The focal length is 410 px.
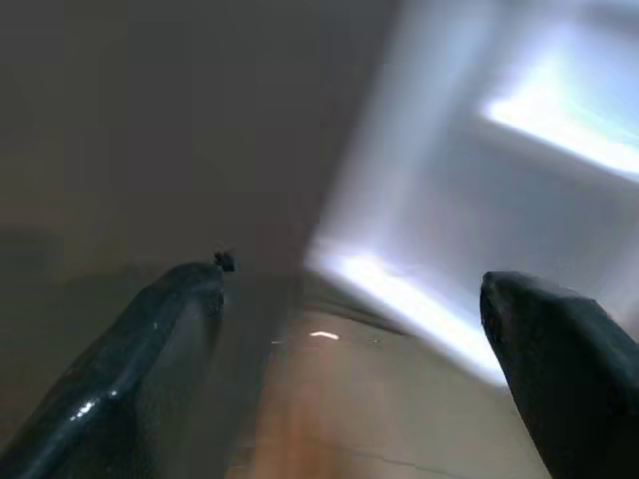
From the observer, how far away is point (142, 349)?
0.207 feet

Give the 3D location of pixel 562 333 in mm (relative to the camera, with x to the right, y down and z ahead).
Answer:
(41, 16, 71)

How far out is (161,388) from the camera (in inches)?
2.60

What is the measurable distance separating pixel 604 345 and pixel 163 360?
71mm

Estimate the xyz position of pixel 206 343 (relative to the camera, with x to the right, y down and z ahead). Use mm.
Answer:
(-25, 21, 85)

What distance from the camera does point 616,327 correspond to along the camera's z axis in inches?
2.72

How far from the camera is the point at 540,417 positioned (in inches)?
3.00

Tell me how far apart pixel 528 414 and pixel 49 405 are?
0.082 meters

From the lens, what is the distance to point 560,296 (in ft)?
0.253

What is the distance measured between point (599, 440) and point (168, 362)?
2.68 inches

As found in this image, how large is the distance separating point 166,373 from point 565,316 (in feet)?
0.227

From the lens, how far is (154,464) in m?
0.067

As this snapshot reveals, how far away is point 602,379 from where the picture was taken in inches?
2.43

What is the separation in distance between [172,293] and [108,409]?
24 mm

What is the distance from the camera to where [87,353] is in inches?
2.47

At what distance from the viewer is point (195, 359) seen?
0.080 metres

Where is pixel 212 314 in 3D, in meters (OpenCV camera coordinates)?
(-0.025, 0.016, 0.088)

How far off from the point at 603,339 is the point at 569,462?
2.2cm
